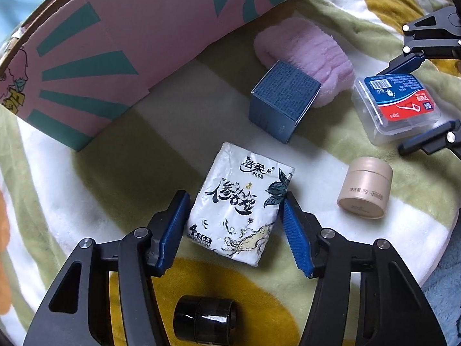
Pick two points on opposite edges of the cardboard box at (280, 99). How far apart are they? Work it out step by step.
Physical span: about 3.4 cm
Edge pixels: (257, 84), (304, 114)
Span in pixels = sqrt((304 - 257)^2 + (114 - 84)^2) = 56 px
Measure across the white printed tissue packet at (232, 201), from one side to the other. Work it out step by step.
Physical span: about 4.4 cm
Edge pixels: (201, 189), (276, 218)
Span in pixels = sqrt((276 - 201)^2 + (218 - 189)^2) = 80 px
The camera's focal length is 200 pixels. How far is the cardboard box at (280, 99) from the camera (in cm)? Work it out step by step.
Distance from the camera = focal length * physical span / span in pixels = 200 * 3.4 / 56 = 12.1 cm
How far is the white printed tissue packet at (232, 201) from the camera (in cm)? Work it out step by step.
Distance from the camera = focal length * physical span / span in pixels = 200 * 4.4 / 80 = 11.0 cm
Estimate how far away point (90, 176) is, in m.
0.122
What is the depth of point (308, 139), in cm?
13.8
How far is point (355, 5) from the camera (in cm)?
19.1
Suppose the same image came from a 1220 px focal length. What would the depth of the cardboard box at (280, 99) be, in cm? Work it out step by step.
Distance from the camera = focal length * physical span / span in pixels = 1220 * 3.4 / 56 = 74.1 cm
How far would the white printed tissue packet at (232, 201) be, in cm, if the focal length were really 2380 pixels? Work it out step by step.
Distance from the camera = focal length * physical span / span in pixels = 2380 * 4.4 / 80 = 130.9 cm
